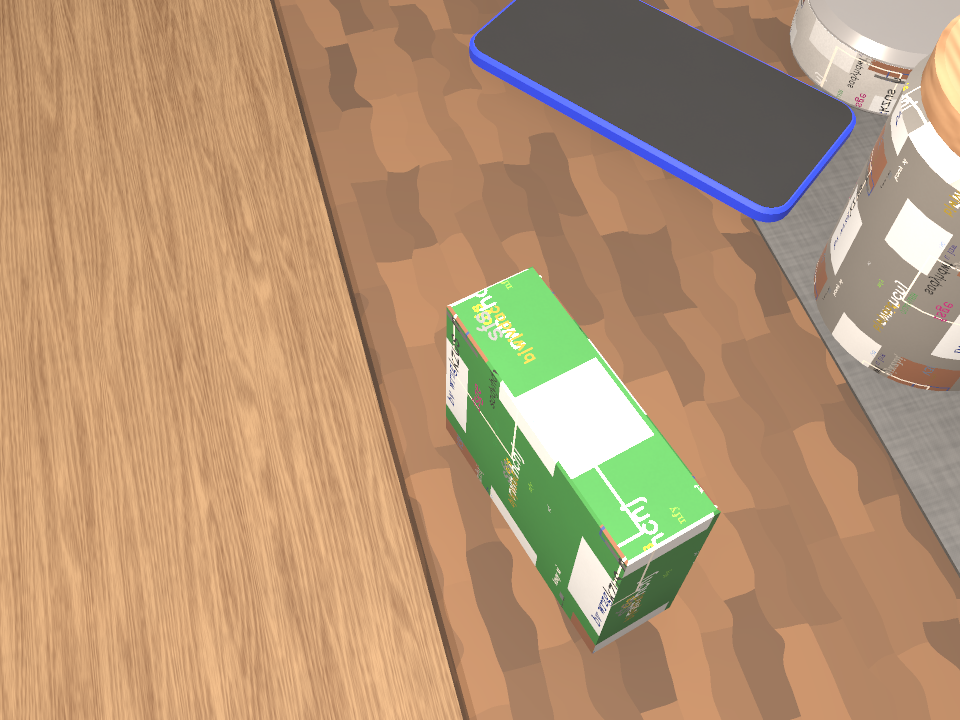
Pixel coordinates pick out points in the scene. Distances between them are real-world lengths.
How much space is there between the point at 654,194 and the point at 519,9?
0.370ft

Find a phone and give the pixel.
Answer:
(670,97)

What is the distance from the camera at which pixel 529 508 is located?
1.054 ft

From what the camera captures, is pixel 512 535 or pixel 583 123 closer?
pixel 512 535

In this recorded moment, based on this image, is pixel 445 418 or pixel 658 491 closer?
pixel 658 491

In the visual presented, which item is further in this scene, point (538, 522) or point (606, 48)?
point (606, 48)

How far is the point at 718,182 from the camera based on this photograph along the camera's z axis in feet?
1.39

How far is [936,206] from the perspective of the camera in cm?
31.5

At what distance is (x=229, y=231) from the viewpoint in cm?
130.5

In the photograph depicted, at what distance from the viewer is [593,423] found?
28.7cm

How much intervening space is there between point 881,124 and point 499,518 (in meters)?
0.25

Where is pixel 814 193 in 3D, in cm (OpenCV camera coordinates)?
(13.7, -6.8, 43.2)

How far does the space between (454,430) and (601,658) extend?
0.292 ft

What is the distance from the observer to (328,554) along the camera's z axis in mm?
1085

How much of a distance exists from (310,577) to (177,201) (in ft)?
1.75

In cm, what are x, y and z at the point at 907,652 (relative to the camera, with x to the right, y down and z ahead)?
(13.4, 9.2, 33.3)

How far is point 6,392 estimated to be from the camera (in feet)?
3.85

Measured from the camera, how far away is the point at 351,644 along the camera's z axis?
1036 millimetres
